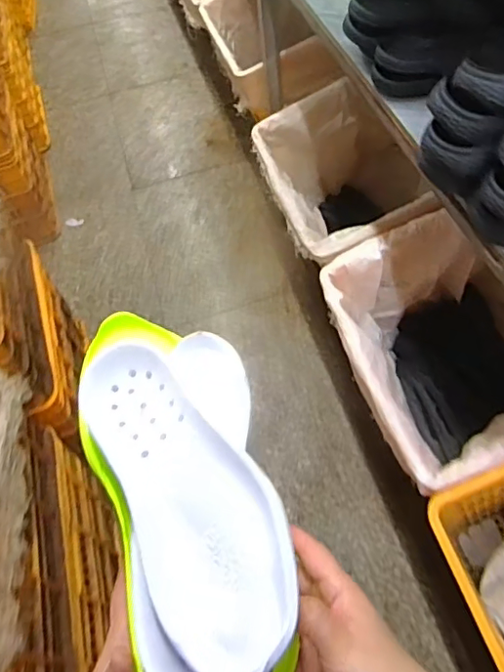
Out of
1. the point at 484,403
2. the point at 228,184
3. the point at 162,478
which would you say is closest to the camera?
the point at 162,478

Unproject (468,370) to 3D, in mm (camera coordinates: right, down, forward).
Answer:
(514, 71, 1345)

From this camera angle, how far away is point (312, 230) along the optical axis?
1197mm

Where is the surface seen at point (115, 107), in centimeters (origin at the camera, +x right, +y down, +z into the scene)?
(-60.2, -100.7, 230.3)

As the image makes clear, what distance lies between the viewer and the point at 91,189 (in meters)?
2.055

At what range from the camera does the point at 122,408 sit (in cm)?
43.5

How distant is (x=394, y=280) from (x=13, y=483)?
812 mm

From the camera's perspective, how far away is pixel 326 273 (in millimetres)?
1135

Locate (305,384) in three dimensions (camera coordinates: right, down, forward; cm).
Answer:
(14.9, 12.0, 158.9)

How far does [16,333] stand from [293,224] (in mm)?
615

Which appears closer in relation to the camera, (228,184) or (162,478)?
(162,478)

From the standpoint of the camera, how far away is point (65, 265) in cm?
188.0

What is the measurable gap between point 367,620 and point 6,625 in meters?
0.529

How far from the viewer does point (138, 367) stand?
44.4 cm

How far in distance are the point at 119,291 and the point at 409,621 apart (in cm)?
117.2

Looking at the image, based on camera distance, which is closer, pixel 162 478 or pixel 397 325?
pixel 162 478

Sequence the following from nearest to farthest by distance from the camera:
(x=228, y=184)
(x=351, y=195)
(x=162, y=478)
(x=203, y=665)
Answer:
(x=203, y=665), (x=162, y=478), (x=351, y=195), (x=228, y=184)

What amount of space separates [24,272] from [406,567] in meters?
1.114

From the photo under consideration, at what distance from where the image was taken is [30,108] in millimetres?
2059

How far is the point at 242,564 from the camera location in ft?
1.164

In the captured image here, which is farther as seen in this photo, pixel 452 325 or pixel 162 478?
pixel 452 325

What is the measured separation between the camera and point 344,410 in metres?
1.560

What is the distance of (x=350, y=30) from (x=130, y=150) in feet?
5.160
